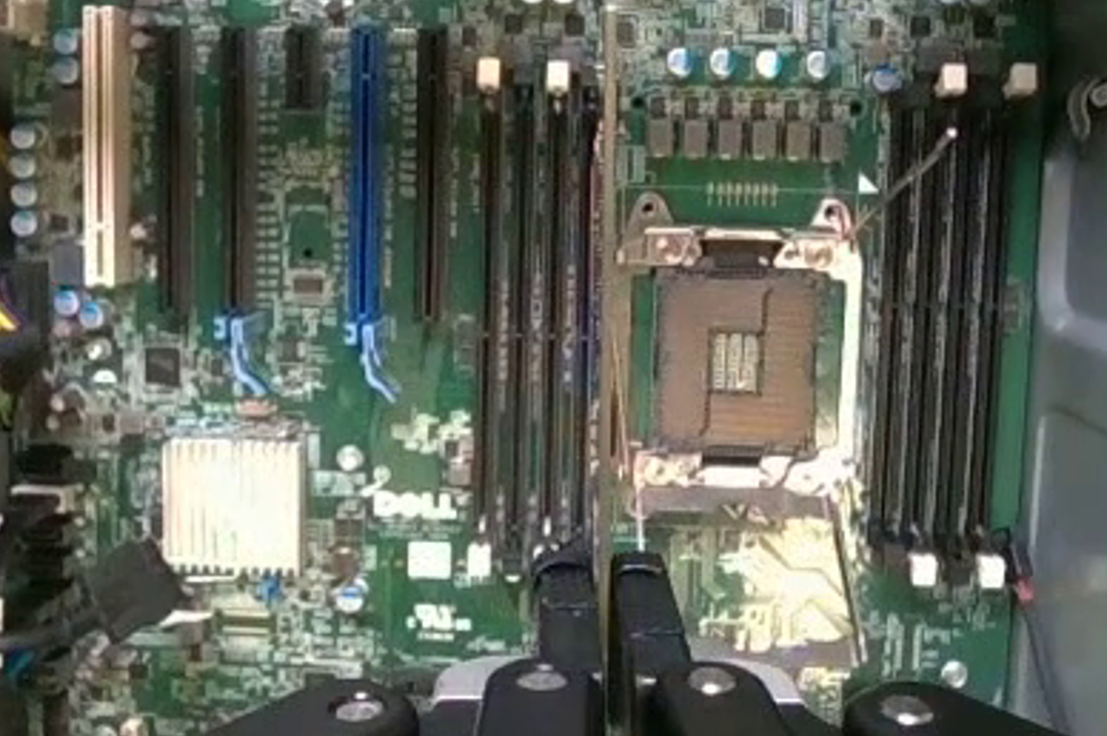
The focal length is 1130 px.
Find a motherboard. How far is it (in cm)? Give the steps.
Position in the image: (480, 229)
Edge pixels: (53, 320), (1032, 252)
Apparent size = sqrt((1032 - 53)^2 + (320 - 252)^2) = 981 px
True size ≈ 30.6 cm
Distance = focal length * true size / apparent size = 1130 * 30.6 / 981 = 35.2 cm
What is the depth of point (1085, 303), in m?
0.315
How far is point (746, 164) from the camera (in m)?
0.346
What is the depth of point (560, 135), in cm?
34.6
